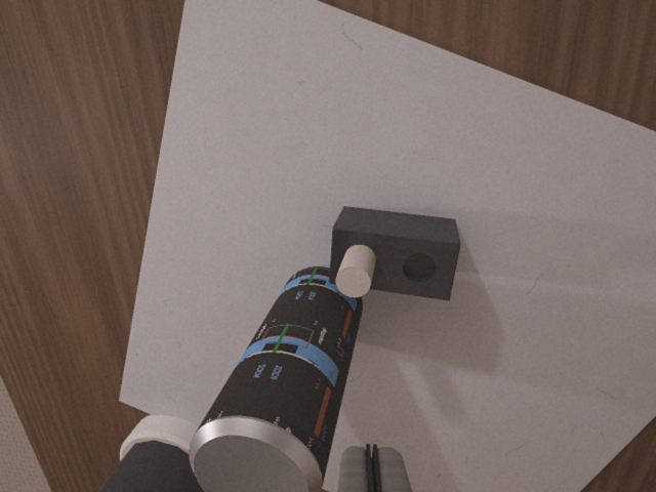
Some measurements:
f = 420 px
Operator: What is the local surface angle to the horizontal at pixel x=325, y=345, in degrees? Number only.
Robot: 90
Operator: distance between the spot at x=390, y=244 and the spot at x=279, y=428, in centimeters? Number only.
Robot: 10.4
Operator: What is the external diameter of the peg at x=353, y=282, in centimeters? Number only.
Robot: 1.6
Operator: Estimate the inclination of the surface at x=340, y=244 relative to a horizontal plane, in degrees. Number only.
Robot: 0
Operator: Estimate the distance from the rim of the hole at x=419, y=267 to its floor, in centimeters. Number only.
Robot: 0.6
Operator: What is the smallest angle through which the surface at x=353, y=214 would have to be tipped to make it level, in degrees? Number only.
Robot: 90
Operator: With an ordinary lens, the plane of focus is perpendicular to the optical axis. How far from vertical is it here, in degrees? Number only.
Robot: 64
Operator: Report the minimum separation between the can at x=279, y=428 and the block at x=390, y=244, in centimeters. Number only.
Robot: 0.8
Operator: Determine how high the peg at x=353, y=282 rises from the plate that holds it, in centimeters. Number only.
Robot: 2.6
